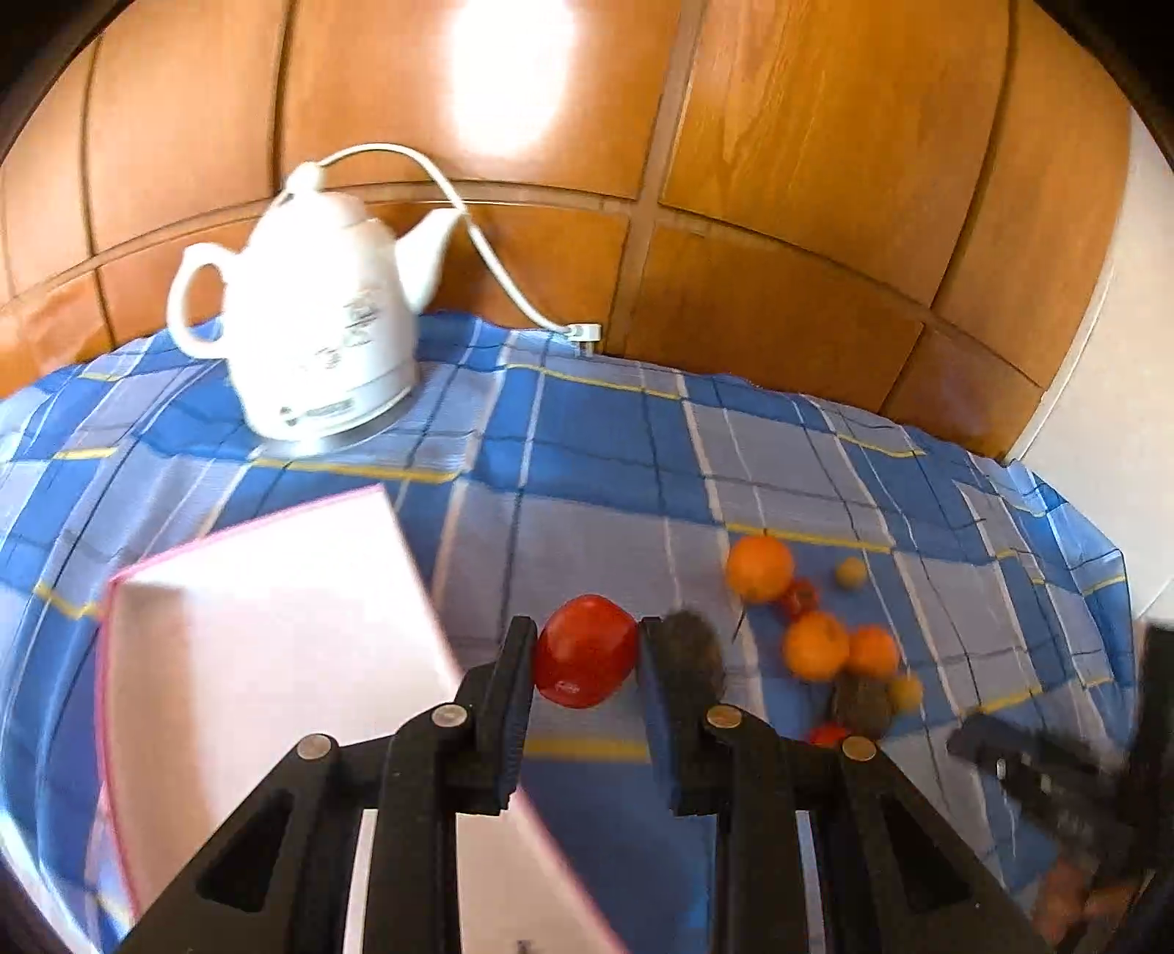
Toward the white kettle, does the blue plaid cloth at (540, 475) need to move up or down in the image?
Up.
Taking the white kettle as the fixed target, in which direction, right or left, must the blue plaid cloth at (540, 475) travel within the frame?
Left.
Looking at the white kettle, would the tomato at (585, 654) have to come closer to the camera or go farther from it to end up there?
Farther.
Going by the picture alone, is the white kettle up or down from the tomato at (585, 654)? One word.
Up.
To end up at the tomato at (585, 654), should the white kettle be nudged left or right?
Right.
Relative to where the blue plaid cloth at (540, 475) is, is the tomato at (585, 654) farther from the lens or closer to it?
Closer.
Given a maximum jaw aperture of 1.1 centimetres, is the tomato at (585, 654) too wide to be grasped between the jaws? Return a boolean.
True
